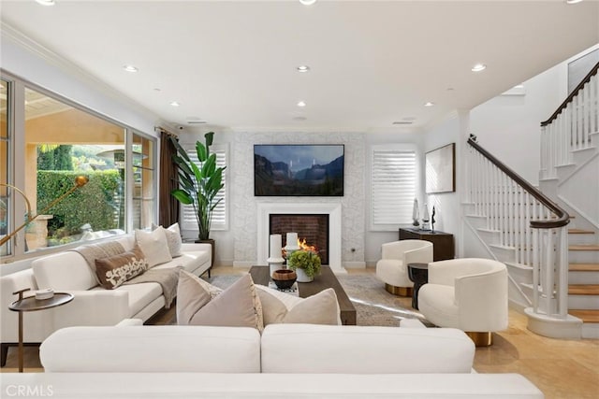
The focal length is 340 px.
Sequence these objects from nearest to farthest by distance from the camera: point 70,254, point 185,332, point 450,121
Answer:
point 185,332 → point 70,254 → point 450,121

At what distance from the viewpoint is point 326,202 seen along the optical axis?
6191 mm

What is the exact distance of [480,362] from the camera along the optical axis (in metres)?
2.63

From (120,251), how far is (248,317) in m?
2.76

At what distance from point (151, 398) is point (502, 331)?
3.21 meters

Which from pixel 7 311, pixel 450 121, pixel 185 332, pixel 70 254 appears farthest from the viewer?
pixel 450 121

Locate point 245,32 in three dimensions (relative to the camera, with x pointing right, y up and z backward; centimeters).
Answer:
(-42, 131, -262)

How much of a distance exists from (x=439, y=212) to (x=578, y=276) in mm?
2236

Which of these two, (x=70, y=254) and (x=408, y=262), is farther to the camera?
(x=408, y=262)

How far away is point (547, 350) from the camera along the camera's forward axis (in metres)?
2.82

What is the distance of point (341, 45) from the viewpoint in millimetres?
2846

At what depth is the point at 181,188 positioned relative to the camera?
619 centimetres

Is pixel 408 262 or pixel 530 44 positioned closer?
pixel 530 44

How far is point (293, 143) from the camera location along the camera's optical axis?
20.4 ft

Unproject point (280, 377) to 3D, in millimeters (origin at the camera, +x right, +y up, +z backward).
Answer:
(-64, -595, -1121)

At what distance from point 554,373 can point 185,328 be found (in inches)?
106

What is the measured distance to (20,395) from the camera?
1.07m

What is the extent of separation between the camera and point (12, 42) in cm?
271

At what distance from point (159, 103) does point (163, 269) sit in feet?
7.61

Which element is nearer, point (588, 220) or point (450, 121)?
point (588, 220)

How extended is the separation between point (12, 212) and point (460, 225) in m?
5.23

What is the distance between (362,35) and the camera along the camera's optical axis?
8.80 feet

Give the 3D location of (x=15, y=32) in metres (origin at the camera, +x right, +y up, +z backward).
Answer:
(-2.23, 1.32, -2.63)
